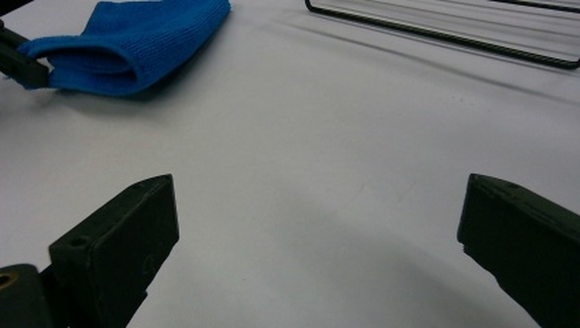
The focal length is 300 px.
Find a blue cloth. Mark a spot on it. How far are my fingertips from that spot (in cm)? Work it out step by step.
Where the fingertips would meet: at (313, 181), depth ≈ 11.2 cm
Blue cloth: at (138, 41), depth ≈ 20.9 cm
Ahead = object depth - fingertip depth = 20.9 - 11.2 = 9.7 cm
Right of the fingertips ≈ -11.5 cm
Down from the fingertips ≈ -9.3 cm
Straight-line distance = √(ahead² + right² + down²) = √(9.7² + (-11.5)² + (-9.3)²) = 17.7 cm
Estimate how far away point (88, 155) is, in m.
0.215
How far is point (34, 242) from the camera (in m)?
0.176
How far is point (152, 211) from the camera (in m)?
0.079
